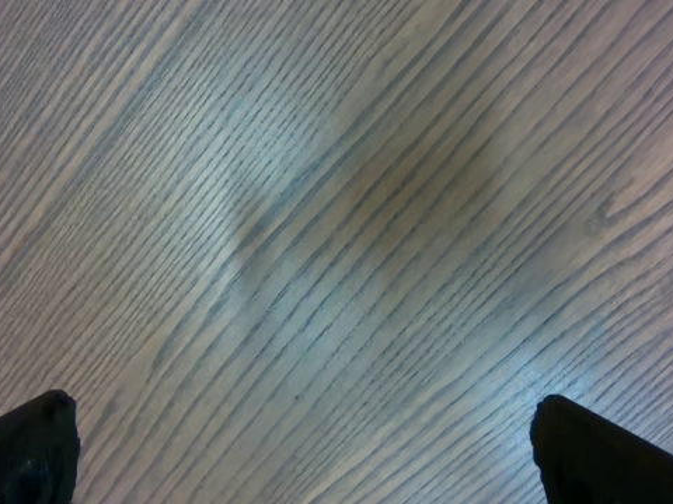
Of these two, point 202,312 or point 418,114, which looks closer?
point 418,114

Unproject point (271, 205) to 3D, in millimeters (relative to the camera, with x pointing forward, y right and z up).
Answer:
(223, -32, 23)

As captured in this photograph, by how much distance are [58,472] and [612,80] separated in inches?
9.82

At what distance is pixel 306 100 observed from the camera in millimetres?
212

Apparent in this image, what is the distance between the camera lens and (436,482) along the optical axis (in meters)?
0.254

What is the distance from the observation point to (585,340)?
23.6 cm

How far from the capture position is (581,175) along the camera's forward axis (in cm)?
21.9

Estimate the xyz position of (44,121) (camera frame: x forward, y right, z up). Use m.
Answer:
(0.215, -0.143, 0.064)

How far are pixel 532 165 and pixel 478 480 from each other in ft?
0.563

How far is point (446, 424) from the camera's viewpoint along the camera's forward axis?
247 mm

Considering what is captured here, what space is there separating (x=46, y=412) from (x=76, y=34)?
0.644 ft

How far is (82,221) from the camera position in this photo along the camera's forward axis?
0.225m

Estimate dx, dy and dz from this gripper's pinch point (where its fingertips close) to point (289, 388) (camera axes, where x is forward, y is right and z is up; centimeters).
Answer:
(14.8, -2.1, -3.9)

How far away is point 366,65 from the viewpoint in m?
0.209

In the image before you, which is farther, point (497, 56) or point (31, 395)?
point (31, 395)

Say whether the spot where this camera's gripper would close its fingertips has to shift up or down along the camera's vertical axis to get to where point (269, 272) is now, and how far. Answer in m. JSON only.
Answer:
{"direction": "up", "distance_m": 0.024}

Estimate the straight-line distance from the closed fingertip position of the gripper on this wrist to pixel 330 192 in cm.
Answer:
14.1

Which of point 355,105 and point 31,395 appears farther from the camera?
point 31,395

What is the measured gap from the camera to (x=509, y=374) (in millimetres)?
240

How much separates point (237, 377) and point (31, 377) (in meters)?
0.116

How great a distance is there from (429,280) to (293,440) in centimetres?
11.5

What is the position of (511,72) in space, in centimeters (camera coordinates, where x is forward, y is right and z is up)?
(21.0, 7.9, 8.2)

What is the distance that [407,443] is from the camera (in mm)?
249

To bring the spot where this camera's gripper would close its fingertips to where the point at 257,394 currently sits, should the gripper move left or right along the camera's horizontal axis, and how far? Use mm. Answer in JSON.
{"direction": "left", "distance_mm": 38}

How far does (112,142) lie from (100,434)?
163 millimetres
